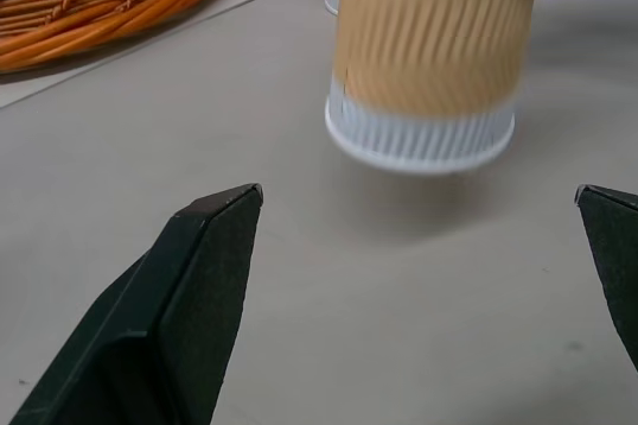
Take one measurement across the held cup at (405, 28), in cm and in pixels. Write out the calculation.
True span ≈ 6.5 cm
Edge pixels: (337, 27), (529, 30)
Apparent span = √((529 − 337)² + (30 − 27)²) = 192 px
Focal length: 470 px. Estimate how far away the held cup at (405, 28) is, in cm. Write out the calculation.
Distance = focal length × true span ÷ apparent span = 470 × 6.5 ÷ 192 = 15.9 cm
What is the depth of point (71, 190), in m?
0.21
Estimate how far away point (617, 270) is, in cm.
8.9
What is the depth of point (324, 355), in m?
0.15
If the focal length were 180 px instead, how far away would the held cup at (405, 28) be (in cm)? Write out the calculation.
Distance = focal length × true span ÷ apparent span = 180 × 6.5 ÷ 192 = 6.1 cm
